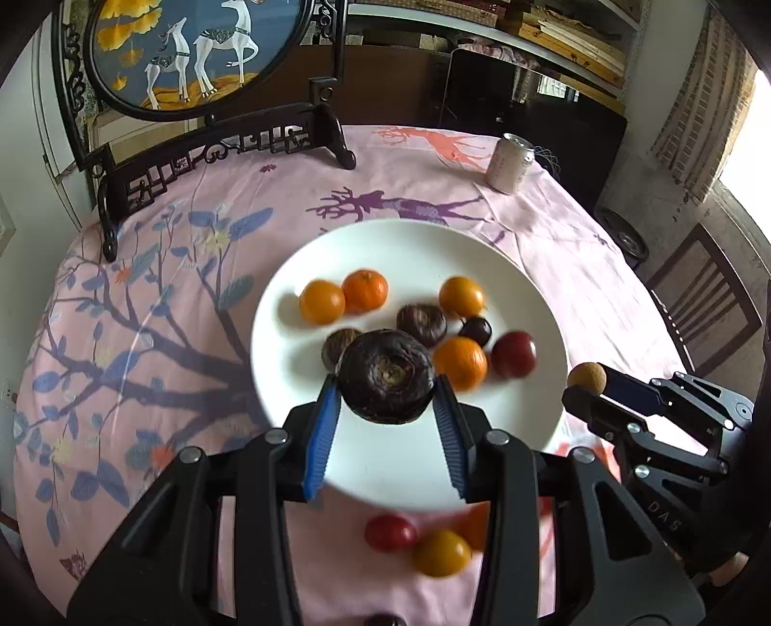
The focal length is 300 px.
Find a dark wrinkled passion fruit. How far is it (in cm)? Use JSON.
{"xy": [384, 370], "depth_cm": 11.5}
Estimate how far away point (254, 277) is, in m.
0.264
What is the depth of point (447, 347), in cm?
20.2
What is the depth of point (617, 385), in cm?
13.3
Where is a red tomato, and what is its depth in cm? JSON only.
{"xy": [386, 533], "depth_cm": 13.9}
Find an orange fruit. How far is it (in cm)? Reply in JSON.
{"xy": [322, 301], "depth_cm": 21.8}
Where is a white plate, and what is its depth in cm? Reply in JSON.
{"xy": [386, 466], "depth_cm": 17.8}
